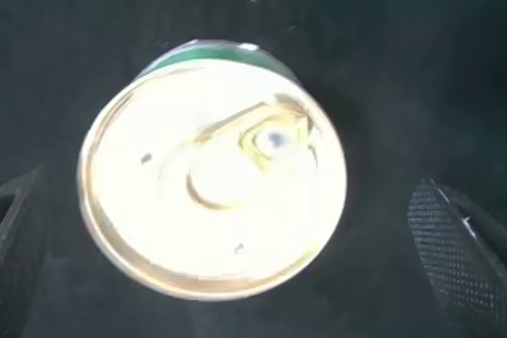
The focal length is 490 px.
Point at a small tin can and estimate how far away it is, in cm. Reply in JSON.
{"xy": [214, 165], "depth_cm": 13.2}
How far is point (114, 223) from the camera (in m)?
0.139
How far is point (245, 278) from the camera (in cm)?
14.0
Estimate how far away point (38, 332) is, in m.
0.199
